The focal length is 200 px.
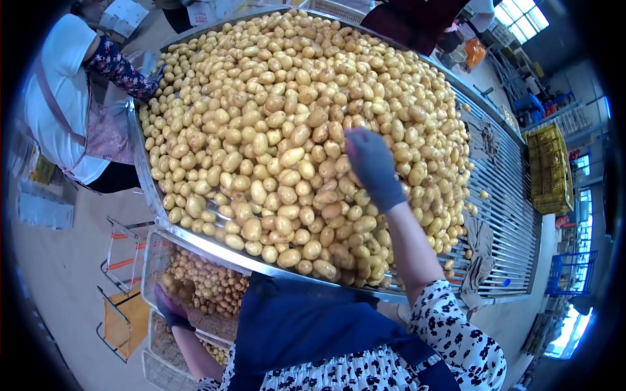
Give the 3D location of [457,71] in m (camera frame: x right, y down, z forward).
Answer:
(2.201, -1.812, 2.059)

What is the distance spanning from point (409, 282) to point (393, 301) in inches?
8.44

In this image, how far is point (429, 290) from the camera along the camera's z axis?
0.854ft

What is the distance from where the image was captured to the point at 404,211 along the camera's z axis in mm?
310

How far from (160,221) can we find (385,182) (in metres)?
0.550

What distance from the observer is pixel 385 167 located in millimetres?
327

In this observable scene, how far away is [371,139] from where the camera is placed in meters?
0.348

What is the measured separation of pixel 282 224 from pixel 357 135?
24.4 cm

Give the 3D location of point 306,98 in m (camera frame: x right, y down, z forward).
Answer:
(-0.016, -0.227, 0.464)

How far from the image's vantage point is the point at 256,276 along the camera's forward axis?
18.38 inches

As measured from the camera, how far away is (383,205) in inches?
12.88

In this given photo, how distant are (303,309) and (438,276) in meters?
0.237

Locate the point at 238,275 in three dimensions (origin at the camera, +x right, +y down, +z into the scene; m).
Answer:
(-0.356, 0.407, 0.848)

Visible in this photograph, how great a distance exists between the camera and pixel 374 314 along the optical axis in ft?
0.847

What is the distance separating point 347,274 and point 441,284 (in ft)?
0.877

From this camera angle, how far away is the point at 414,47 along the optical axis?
0.643 metres

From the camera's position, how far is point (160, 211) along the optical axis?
429 millimetres
